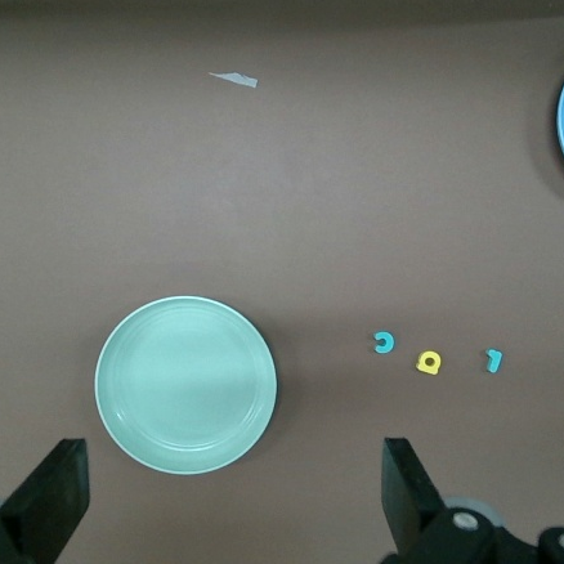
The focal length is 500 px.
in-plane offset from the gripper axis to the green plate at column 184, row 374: 0.084m left, 0.101m down
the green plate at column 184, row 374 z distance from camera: 0.565m
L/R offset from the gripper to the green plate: 0.084m left
